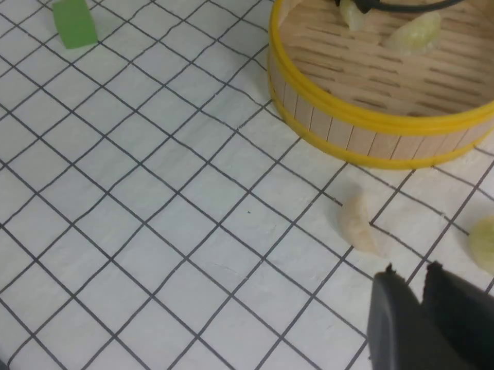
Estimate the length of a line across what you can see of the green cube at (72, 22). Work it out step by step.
Physical span ≈ 3.9 cm
Endpoints: (55, 27), (92, 18)
Apparent span = √((92 - 55)² + (27 - 18)²) = 38 px
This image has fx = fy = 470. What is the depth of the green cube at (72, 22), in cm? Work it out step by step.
Depth = focal length × physical span / apparent span = 470 × 3.9 / 38 = 48.2 cm
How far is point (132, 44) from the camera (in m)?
0.51
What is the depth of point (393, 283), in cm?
10.1
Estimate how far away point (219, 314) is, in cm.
36.1
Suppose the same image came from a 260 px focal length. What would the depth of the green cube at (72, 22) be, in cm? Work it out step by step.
Depth = focal length × physical span / apparent span = 260 × 3.9 / 38 = 26.7 cm
